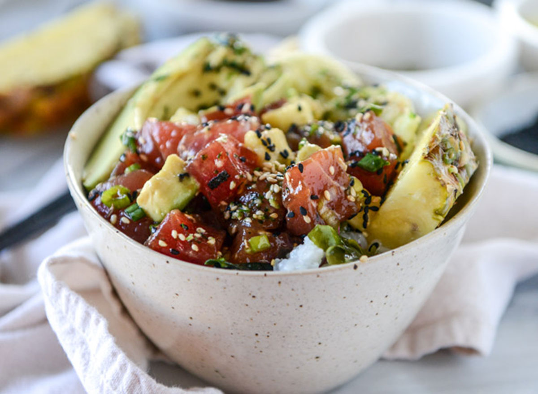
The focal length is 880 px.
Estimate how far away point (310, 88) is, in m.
0.387
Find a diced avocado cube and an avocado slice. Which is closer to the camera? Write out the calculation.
Diced avocado cube: pixel (167, 189), depth ≈ 30.0 cm
Avocado slice: pixel (177, 91), depth ≈ 35.9 cm
Comparison: 30.0 < 35.9
Answer: diced avocado cube
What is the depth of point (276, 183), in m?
0.303
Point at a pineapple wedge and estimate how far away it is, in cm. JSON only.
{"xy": [425, 184], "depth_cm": 29.2}
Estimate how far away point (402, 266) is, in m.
0.283
